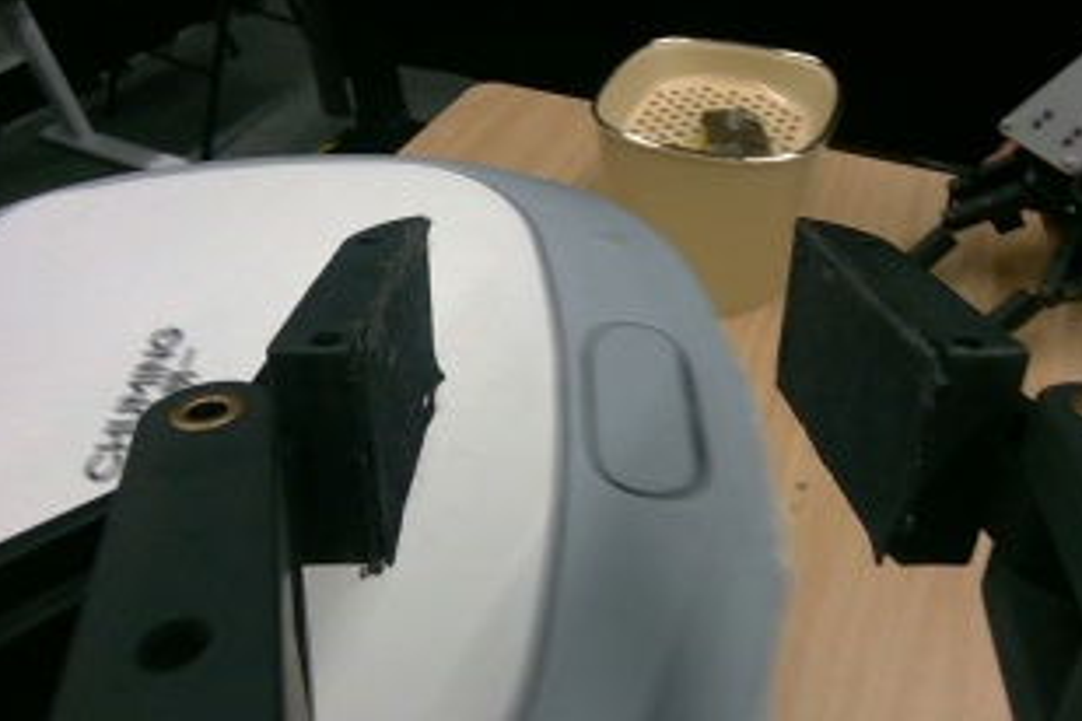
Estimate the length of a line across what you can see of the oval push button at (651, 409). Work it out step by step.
True span: about 2.0 cm
Edge pixels: (590, 409), (695, 409)
Span in pixels = 695 - 590 = 105 px
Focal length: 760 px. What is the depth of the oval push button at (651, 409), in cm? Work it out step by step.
Depth = focal length * true span / span in pixels = 760 * 2.0 / 105 = 14.5 cm
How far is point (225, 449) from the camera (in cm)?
6.8
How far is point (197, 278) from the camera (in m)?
0.17
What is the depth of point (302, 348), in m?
0.08
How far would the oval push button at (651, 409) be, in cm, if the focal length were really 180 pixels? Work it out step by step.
Depth = focal length * true span / span in pixels = 180 * 2.0 / 105 = 3.4 cm
